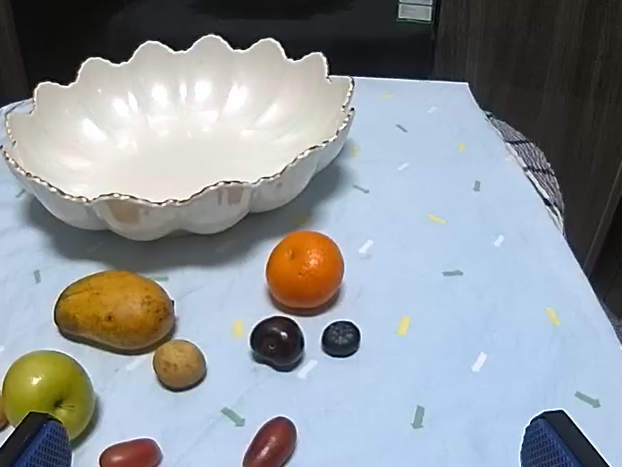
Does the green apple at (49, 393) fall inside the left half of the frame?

yes

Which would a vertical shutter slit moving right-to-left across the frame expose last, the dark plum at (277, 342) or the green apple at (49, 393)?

the green apple

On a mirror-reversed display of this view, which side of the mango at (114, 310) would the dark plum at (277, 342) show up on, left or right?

left

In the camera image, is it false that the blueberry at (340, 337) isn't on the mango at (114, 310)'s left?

no

